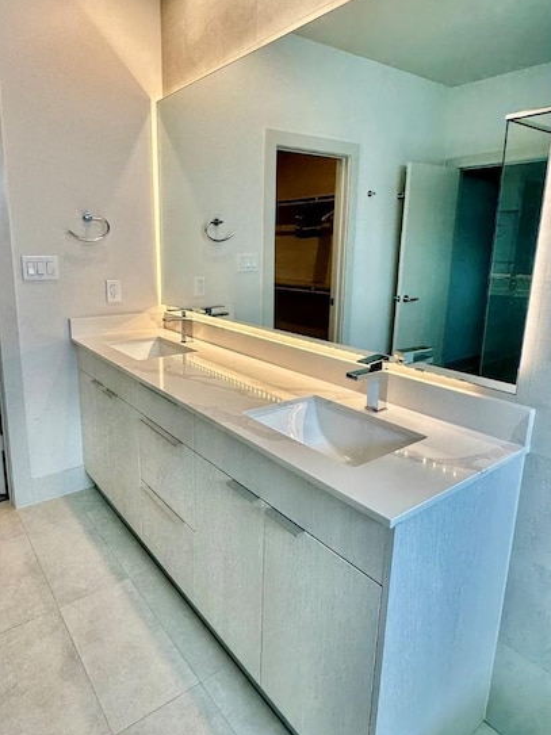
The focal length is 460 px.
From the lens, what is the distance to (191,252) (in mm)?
2278

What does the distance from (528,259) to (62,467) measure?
226 centimetres

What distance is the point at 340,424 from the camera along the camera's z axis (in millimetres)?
1448

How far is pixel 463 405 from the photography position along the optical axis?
4.22 ft

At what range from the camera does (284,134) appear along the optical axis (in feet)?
5.76

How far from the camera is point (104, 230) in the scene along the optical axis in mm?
2222

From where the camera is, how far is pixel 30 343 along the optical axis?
6.94ft

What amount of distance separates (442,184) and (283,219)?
0.68 metres

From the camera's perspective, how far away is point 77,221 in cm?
213

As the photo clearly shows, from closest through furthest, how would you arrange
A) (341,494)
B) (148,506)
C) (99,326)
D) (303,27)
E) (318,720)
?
(341,494), (318,720), (303,27), (148,506), (99,326)

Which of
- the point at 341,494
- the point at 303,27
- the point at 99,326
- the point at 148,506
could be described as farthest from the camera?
the point at 99,326

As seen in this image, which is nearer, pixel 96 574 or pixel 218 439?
pixel 218 439

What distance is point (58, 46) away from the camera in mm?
1924

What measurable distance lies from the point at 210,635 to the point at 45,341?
4.84ft

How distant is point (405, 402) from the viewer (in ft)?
4.66

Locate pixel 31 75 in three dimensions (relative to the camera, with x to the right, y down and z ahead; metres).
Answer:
(-1.08, -1.29, 1.88)

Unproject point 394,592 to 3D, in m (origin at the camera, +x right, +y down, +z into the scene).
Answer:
(0.22, 0.42, 0.92)

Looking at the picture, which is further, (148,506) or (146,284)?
(146,284)

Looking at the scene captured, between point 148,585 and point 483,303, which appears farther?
point 148,585

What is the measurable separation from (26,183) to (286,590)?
6.40 feet

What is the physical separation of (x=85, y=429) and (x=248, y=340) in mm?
1017

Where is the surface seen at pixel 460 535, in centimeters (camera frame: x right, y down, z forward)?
(39, 36, 106)

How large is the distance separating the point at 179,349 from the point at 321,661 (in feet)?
4.71
